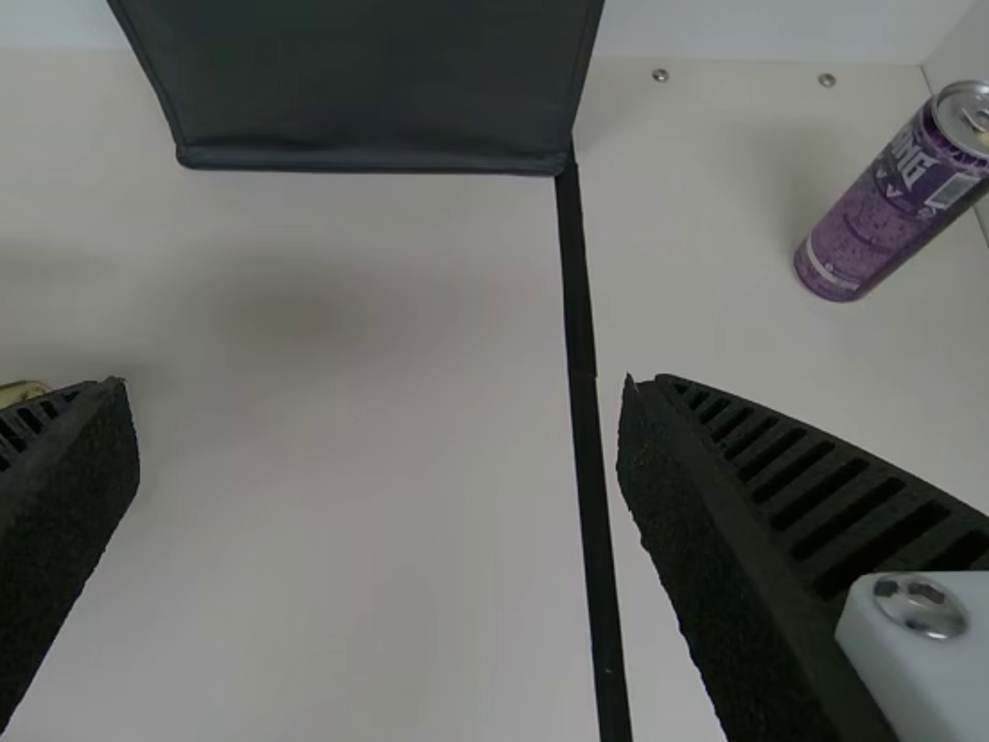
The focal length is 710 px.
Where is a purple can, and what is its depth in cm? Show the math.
Location: (905, 191)
Endpoints: (875, 158), (945, 228)
Size in pixels = √((945 − 875)² + (228 − 158)²) = 99 px
Actual size ≈ 5.7 cm
Depth = focal length × actual size / size in pixels = 710 × 5.7 / 99 = 40.9 cm
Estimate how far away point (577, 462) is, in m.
0.447
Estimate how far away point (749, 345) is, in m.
0.483
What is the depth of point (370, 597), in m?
0.412
